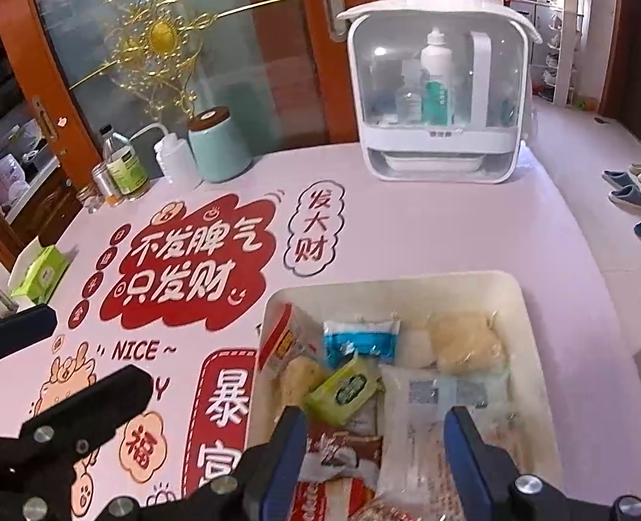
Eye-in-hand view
Operator: Along the viewing direction, how far away is point column 348, row 89?
1. 64.5 centimeters
2. 153.9 centimeters
3. 99.6 centimeters
4. 41.8 centimeters
Robot: 1
Operator: Along the viewing direction, how far away is the lime green wrapper at column 345, row 390?
1. 45.2 centimeters
2. 67.0 centimeters
3. 30.5 centimeters
4. 99.4 centimeters
Robot: 3
Operator: Along the viewing direction, how far away is the cream plastic tray at column 518, row 333?
1. 6.6 centimeters
2. 13.7 centimeters
3. 3.2 centimeters
4. 28.5 centimeters
Robot: 4
Operator: Along the viewing direction, how far away is point column 461, row 378?
1. 51.4 centimeters
2. 29.2 centimeters
Robot: 2
Operator: Along the viewing direction, how far away is point column 383, row 90?
1. 22.3 centimeters
2. 47.9 centimeters
Robot: 2
Operator: Along the viewing direction, how far away is point column 547, row 97?
1. 52.8 centimeters
2. 144.2 centimeters
3. 87.2 centimeters
4. 238.2 centimeters
Robot: 4
